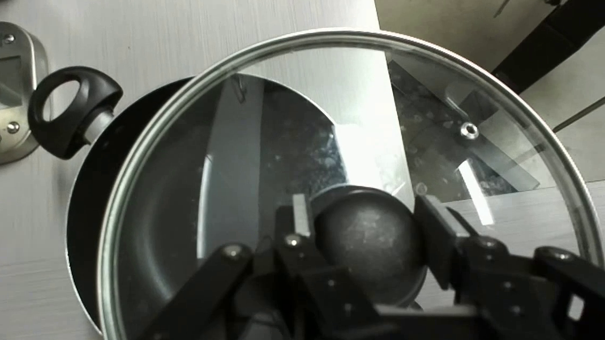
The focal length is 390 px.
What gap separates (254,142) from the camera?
0.226 m

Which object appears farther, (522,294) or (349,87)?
(349,87)

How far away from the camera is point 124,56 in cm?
46.1

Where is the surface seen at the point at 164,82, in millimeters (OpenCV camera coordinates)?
(-160, -102, 451)

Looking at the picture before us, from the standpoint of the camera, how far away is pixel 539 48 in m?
0.787

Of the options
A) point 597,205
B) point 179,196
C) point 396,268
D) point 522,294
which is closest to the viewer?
point 522,294

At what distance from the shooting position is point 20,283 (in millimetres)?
415

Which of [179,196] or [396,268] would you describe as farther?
[179,196]

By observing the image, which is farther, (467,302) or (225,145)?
(225,145)

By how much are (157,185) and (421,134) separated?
15.3 cm

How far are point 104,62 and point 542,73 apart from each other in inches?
32.28

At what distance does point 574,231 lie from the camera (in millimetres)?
212

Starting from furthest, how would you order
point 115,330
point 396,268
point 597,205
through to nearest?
point 597,205 → point 115,330 → point 396,268

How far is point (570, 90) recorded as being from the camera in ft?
4.412

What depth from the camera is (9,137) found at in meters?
0.429

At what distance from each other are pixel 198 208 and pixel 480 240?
0.145m

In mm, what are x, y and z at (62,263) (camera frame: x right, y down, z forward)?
(-261, 102, 417)

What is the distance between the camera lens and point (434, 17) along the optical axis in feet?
4.700

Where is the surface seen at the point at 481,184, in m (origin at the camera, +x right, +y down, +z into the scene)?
(0.099, 0.008, 0.221)

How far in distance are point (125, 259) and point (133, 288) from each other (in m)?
0.016

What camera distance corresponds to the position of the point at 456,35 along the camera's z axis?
1411mm

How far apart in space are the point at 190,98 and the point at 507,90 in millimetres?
180

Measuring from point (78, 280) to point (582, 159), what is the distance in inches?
58.23
